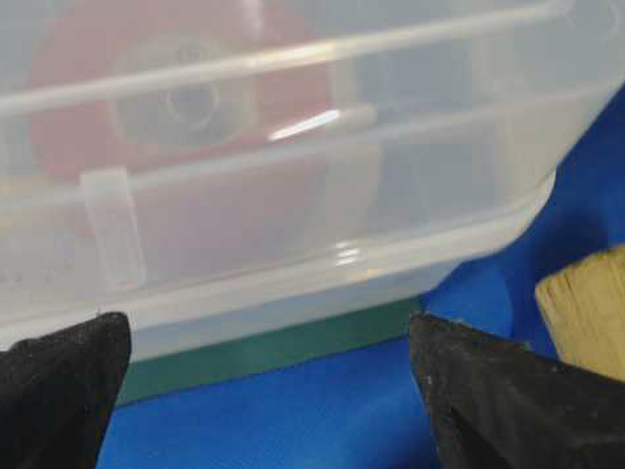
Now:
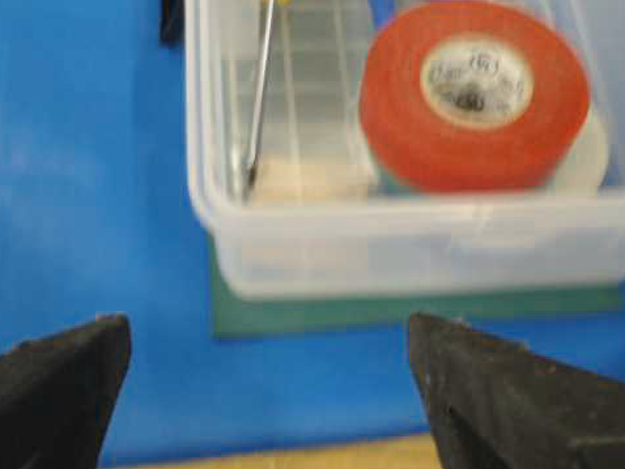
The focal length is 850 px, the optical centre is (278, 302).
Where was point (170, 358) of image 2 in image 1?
out of view
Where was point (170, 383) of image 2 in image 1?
out of view
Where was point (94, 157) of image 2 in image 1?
out of view
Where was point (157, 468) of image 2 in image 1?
out of view
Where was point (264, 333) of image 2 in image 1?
hidden
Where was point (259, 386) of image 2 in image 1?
out of view
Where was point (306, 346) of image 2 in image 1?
hidden
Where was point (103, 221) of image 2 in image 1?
out of view
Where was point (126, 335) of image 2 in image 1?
on the gripper
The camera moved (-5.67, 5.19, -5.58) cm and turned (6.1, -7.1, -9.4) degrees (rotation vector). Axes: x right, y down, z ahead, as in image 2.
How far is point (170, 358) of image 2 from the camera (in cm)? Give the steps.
In image 1: out of view, so can't triangulate
Depth ≈ 32.9 cm
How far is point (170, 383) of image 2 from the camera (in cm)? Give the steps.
In image 1: out of view, so can't triangulate
Depth ≈ 32.5 cm
